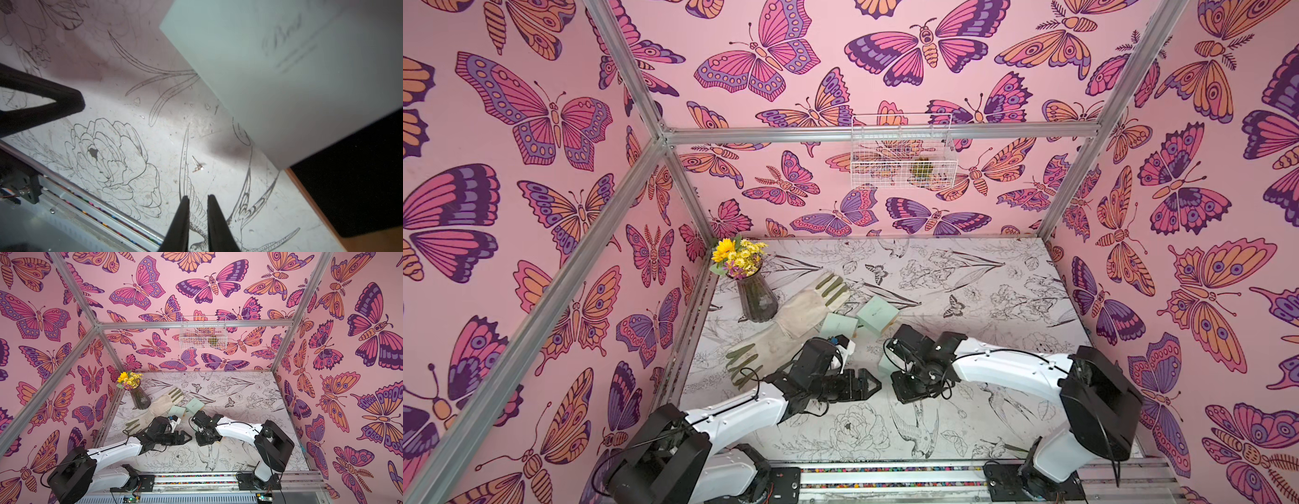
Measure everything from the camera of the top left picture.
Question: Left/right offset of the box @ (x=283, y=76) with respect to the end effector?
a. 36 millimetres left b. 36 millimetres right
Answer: b

